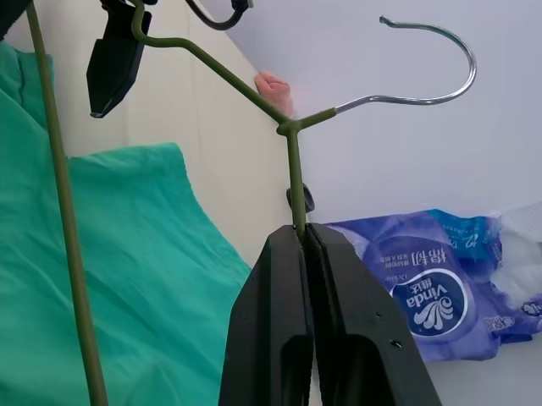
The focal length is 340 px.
Operator: What depth would a depth sensor at the camera report for the spot at (356,319)? [mm] A rough figure will do. Answer in JSON.
Robot: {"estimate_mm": 62}
Operator: Where along the depth axis is the spot at (135,189), counting from the camera? [mm] A rough figure will do. Answer in JSON.
Robot: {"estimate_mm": 290}
Operator: Guess how far the spot at (121,85) is from the lens. [mm] A rough figure will do. Answer in JSON.
Robot: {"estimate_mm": 217}
Operator: For my depth test, please say which of the spot at (29,194) and the spot at (247,315) is the farther object. Answer in JSON.
Robot: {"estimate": "spot at (29,194)"}
Operator: Less than 790 mm between the lens and the spot at (162,157)? Answer in JSON.
Robot: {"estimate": true}
Operator: The spot at (208,306) — depth? [mm] A rough figure will do. Answer in JSON.
Robot: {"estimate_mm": 304}
